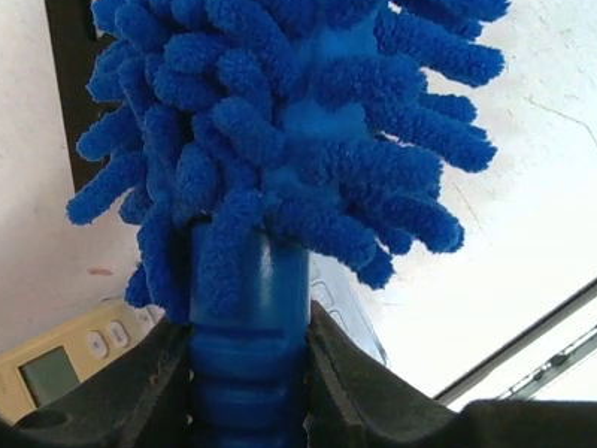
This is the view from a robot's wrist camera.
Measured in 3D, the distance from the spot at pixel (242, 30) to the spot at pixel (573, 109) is 8.3 inches.
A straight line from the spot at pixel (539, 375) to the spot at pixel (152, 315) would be 6.6 inches long.
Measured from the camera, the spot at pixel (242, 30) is 3.9 inches away.
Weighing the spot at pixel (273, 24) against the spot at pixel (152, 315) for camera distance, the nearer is the spot at pixel (273, 24).
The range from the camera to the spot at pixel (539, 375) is 10.1 inches.
